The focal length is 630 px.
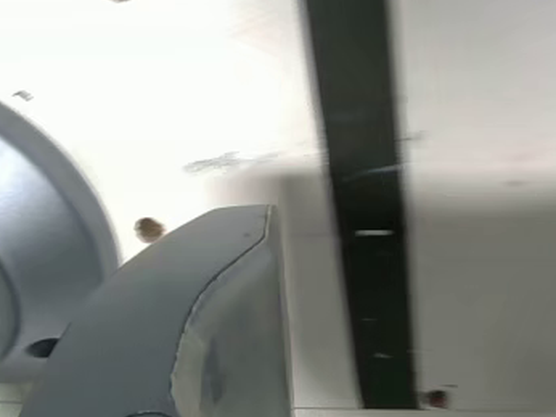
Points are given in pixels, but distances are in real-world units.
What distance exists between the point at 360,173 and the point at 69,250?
0.271 feet

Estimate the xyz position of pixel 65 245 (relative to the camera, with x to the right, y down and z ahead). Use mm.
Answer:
(-59, 10, 173)

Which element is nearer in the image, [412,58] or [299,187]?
[412,58]

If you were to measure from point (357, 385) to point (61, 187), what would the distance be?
0.11m

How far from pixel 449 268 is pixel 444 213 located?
1.7cm

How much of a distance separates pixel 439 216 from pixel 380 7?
0.05 metres

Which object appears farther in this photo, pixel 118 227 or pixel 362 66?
pixel 118 227

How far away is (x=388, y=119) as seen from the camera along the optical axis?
152 millimetres

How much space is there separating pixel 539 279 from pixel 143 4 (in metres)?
0.12

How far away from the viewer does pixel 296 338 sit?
0.19 metres

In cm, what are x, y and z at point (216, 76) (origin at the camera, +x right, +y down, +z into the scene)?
(-1.5, -3.1, 15.3)

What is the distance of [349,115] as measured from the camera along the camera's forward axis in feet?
0.50

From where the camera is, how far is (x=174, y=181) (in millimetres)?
170

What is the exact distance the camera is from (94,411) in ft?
0.24

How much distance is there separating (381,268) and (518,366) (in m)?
0.05

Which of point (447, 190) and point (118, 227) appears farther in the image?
point (118, 227)

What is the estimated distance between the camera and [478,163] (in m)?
0.15

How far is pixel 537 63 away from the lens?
0.460 ft

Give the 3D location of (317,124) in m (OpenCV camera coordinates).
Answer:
(0.010, -0.020, 0.155)

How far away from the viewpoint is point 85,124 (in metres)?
0.17

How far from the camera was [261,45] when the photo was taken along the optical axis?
14.8 cm
